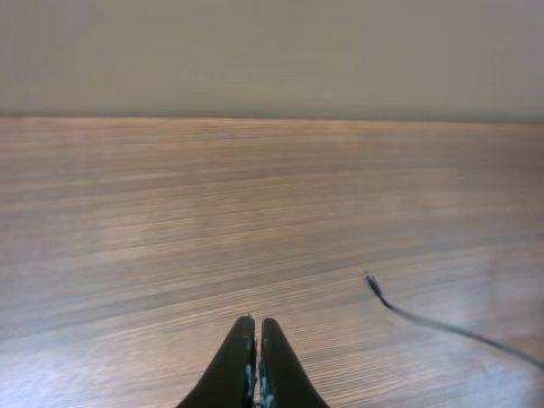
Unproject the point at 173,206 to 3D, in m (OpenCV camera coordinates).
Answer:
(-0.116, 0.003, 0.432)

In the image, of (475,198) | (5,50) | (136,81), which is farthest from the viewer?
(475,198)

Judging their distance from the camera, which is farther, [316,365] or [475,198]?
[475,198]

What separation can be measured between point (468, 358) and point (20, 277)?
0.496 metres

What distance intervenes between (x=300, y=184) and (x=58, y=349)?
13.01 inches

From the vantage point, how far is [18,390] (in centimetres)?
30.7

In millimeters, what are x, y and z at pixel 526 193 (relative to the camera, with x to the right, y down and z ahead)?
(415, -18, 607)

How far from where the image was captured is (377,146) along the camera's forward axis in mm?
571

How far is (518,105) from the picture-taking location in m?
0.670

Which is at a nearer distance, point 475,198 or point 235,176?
point 235,176

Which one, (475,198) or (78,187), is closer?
(78,187)

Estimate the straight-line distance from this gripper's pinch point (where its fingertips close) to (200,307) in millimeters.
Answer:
305

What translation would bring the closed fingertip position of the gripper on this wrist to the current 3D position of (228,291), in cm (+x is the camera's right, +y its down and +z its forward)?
(-4.4, 6.1, 30.3)

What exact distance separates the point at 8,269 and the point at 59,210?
0.251ft

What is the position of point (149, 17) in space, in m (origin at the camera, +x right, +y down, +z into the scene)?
(-0.129, -0.196, 0.380)

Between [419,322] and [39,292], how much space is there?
41.7 cm

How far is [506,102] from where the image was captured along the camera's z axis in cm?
65.4

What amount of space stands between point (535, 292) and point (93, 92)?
0.638 metres

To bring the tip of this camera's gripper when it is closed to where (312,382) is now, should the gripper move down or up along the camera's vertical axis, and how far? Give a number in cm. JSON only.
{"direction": "down", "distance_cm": 14.9}

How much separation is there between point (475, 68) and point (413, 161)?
0.164 meters

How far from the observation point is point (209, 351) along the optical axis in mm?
363

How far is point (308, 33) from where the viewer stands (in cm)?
44.1

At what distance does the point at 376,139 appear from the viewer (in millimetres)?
578

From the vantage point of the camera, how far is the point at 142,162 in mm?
451

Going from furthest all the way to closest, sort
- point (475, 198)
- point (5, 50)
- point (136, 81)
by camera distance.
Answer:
point (475, 198) > point (136, 81) > point (5, 50)

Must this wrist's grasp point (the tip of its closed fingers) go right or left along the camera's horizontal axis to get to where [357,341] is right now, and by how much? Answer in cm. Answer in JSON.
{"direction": "right", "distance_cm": 9.8}

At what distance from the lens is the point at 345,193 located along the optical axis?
508mm
